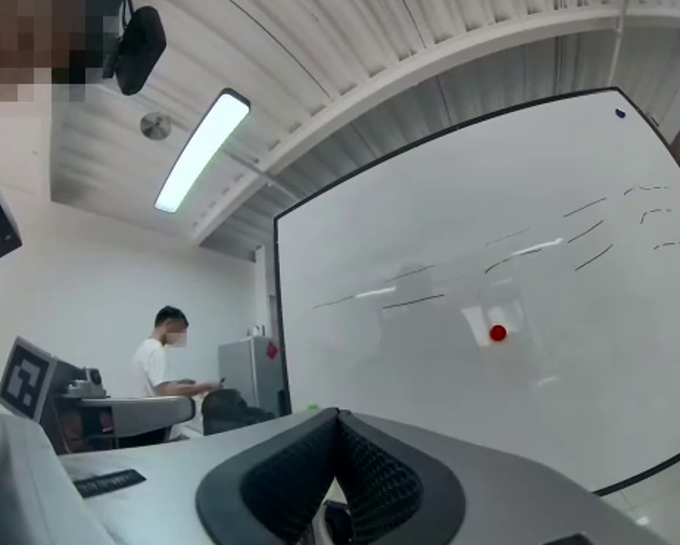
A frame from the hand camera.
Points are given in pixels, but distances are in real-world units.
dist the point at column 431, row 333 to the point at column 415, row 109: 95 in
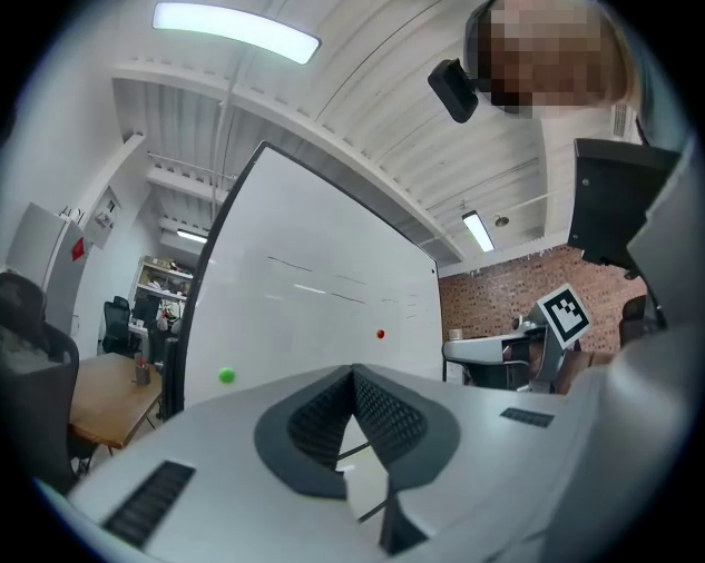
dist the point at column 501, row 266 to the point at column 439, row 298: 141 in
